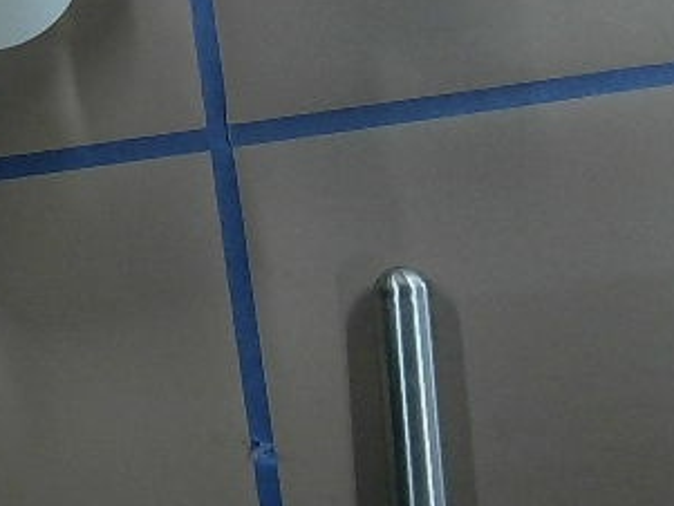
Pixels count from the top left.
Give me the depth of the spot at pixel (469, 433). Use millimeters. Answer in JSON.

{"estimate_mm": 449}

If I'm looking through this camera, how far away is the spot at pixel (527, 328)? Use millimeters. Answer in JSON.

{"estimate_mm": 452}

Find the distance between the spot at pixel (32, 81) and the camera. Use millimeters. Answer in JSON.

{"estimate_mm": 432}

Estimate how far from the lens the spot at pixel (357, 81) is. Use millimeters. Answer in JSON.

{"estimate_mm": 446}

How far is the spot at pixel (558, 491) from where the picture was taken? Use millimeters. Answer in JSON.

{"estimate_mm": 452}

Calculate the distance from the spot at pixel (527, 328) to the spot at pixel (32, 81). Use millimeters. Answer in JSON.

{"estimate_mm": 234}

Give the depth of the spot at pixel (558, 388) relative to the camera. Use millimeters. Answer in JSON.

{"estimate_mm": 453}

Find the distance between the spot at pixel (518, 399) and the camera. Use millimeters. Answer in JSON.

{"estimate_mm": 451}

